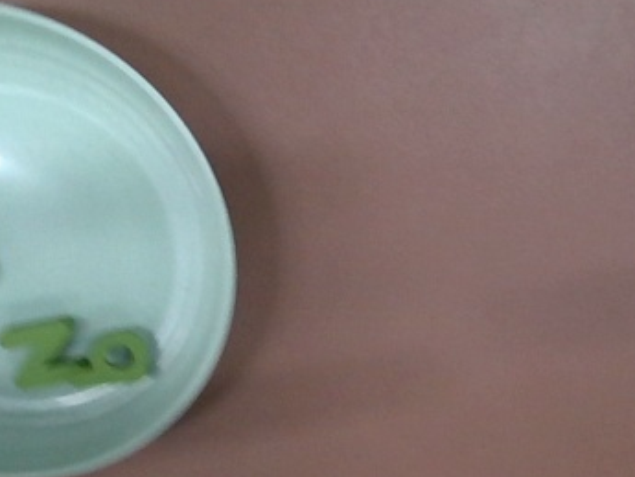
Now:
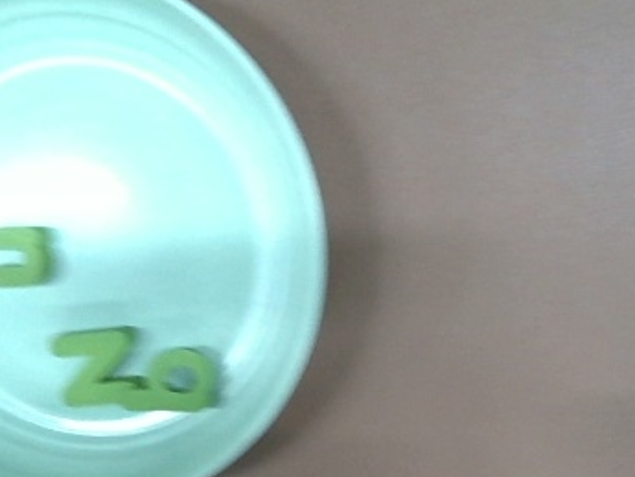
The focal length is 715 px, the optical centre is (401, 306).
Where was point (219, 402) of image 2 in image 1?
[156, 372]
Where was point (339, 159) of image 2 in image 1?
[234, 154]
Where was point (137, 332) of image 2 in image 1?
[75, 320]
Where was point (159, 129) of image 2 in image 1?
[69, 142]
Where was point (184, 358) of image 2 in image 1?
[120, 338]
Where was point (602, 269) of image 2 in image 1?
[465, 229]
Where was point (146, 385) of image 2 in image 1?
[89, 364]
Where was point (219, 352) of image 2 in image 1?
[151, 330]
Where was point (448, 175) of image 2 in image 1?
[329, 161]
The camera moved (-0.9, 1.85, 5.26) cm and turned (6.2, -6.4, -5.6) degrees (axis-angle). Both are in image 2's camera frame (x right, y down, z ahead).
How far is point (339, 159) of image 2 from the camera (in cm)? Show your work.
Match in image 1: (234, 154)
Lens distortion: small
With the camera's turn undone = (234, 154) rotated by (-6.2, 6.4, 5.6) degrees = (330, 224)
Shift in y = 224 − 159 = 65 px
Pixels from centre = 224 − 306 = -82 px
Depth = (focal length × move down − pixels from centre × move ahead) ÷ shift = (715 × 1.85 − (-82) × 5.26) ÷ 65 = (1322.75 − (-431.32)) ÷ 65 = 1754.07 ÷ 65 = 27.0 cm
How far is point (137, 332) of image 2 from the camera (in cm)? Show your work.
Match in image 1: (75, 320)
Lens distortion: small
With the camera's turn undone = (75, 320) rotated by (-6.2, 6.4, 5.6) degrees = (162, 369)
Shift in y = 369 − 332 = 37 px
Pixels from centre = 369 − 306 = 63 px
Depth = (focal length × move down − pixels from centre × move ahead) ÷ shift = (715 × 1.85 − 63 × 5.26) ÷ 37 = (1322.75 − 331.38) ÷ 37 = 991.37 ÷ 37 = 26.8 cm
